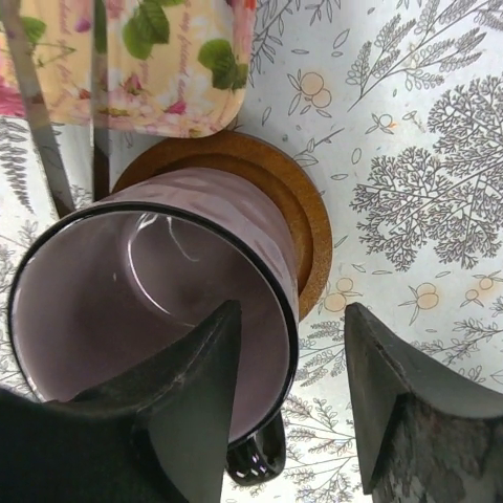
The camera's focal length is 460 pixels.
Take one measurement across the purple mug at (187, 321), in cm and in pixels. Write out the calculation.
Real size ≈ 8.5 cm
Endpoints: (10, 300), (297, 335)
Apparent size = √((297 − 10)² + (335 − 300)²) = 289 px
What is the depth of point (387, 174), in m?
0.212
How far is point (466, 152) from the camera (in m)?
0.207
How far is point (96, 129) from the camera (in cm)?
19.1
